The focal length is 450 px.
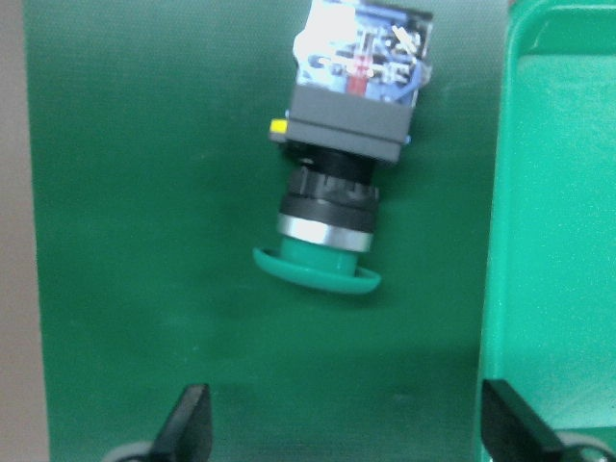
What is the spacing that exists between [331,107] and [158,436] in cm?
10.5

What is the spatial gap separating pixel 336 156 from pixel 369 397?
8.5 centimetres

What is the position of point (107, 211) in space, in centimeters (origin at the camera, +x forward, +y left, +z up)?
(14.3, 6.5, 0.6)

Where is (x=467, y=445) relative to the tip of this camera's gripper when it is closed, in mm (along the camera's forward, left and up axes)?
(1, -45, -20)

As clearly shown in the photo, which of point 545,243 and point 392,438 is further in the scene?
point 545,243

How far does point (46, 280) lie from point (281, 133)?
0.292 feet

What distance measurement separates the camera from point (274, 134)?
0.456ft

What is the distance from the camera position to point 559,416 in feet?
0.78

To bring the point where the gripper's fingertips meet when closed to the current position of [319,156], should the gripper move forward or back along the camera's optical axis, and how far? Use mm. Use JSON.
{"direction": "back", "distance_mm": 22}

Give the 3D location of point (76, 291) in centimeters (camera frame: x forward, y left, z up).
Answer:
(14.5, 7.6, -2.0)

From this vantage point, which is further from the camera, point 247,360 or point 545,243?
point 545,243

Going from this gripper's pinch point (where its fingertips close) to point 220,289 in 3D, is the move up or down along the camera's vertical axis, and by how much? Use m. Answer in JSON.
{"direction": "up", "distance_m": 0.038}

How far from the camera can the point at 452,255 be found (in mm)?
151

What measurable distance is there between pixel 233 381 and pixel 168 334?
0.090 feet

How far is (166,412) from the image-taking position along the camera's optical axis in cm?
15.3

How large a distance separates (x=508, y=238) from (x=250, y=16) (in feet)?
0.52

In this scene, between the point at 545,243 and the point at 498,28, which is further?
the point at 545,243

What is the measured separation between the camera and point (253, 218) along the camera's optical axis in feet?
0.48

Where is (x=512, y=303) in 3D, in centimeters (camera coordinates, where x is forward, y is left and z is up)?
(22.7, -10.3, -3.7)

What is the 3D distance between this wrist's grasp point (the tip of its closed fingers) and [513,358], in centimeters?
11.7

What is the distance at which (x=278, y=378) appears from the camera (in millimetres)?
155

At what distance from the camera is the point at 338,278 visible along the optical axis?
0.14 metres

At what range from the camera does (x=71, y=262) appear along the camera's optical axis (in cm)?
14.4

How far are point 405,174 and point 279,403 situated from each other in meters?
0.09

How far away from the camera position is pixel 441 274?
0.499ft
